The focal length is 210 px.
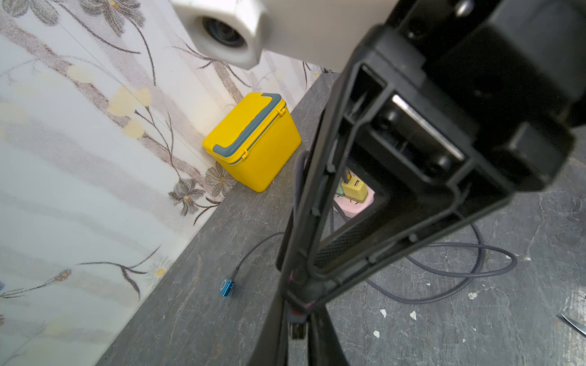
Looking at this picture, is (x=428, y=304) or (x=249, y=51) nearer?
(x=249, y=51)

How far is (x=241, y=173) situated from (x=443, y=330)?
0.462 metres

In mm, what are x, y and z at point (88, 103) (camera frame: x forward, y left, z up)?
(423, 409, 150)

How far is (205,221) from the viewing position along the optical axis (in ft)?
2.009

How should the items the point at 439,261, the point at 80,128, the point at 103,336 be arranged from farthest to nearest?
the point at 103,336
the point at 80,128
the point at 439,261

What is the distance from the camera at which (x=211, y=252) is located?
532 mm

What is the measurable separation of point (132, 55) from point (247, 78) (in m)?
0.299

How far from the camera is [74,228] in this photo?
0.443 m

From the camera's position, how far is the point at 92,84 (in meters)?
0.423

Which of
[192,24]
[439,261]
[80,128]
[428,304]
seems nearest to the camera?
[192,24]

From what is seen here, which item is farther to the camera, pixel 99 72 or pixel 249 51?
pixel 99 72

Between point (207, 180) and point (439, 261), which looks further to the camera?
point (207, 180)

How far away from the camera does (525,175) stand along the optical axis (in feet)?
0.164

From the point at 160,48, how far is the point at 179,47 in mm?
43

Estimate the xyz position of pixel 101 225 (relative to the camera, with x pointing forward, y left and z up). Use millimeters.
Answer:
(476, 428, -90)

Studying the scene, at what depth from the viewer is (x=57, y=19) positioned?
1.234 feet

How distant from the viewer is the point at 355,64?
55 millimetres

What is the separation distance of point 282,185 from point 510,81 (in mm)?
529

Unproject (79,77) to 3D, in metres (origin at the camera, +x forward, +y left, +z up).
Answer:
(0.408, 0.412, 0.190)

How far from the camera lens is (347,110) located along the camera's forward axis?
6.3 cm

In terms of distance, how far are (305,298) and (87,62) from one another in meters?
0.587

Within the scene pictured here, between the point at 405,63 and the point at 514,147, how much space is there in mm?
31

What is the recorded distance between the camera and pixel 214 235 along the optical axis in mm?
561
